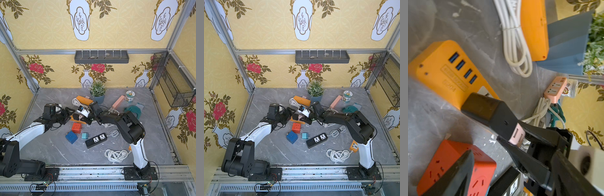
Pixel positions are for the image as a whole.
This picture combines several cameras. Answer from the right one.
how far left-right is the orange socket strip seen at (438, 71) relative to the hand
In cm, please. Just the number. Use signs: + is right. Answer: -6.8
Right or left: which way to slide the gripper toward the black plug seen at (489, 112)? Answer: left
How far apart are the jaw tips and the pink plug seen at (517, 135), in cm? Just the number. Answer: 5.5
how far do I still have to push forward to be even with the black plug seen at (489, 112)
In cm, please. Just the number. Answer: 2.9
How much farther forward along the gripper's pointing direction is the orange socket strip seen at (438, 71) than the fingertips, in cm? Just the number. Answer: 3.9
